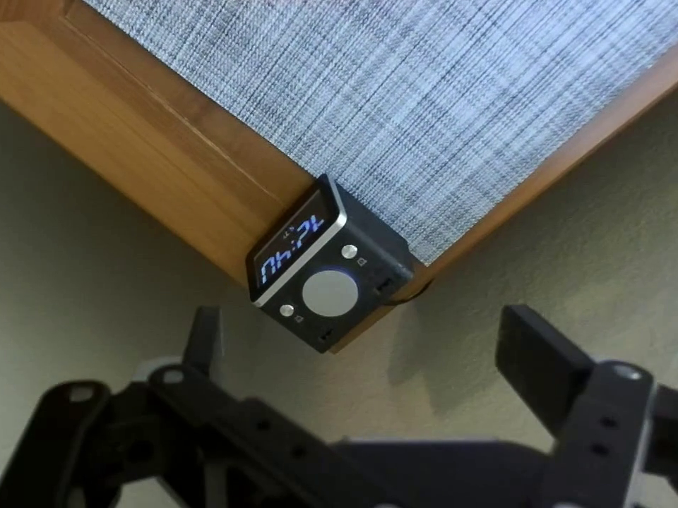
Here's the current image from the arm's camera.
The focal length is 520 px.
Comparing the large round silver button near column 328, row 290 and the black alarm clock, the physically smaller object is the large round silver button.
In the camera's frame, moving the large round silver button near column 328, row 290 to where the black alarm clock near column 332, row 262 is takes 0.002 m right, 0.020 m up and 0.006 m back.
